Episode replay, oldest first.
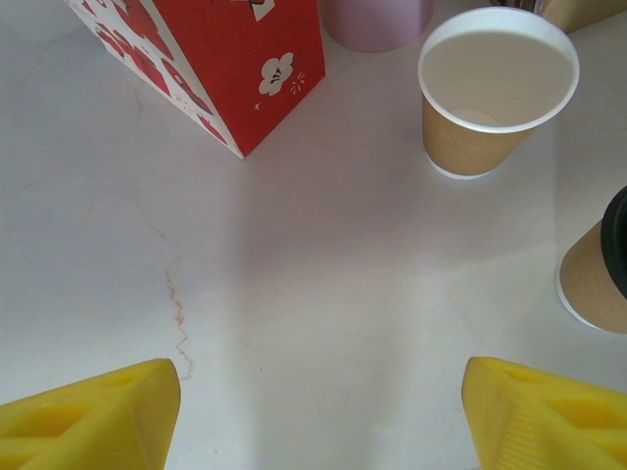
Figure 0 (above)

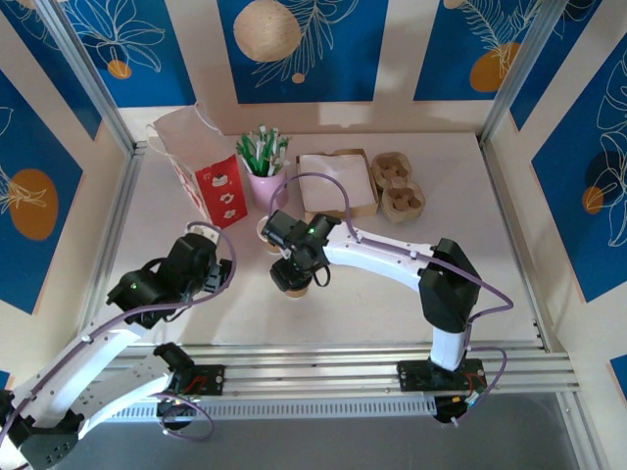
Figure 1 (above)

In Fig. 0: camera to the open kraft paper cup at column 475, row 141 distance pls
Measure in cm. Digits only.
22.9
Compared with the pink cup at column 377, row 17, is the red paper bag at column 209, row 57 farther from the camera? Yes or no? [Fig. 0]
no
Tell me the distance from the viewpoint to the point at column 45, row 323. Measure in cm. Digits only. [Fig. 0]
31.7
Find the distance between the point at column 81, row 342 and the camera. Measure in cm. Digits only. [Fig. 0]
30.7
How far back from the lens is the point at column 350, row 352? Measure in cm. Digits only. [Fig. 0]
27.5
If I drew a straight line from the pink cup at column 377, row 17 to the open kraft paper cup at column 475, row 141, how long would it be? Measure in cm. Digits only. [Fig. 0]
15.6
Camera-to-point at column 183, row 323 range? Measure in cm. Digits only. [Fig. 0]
29.9
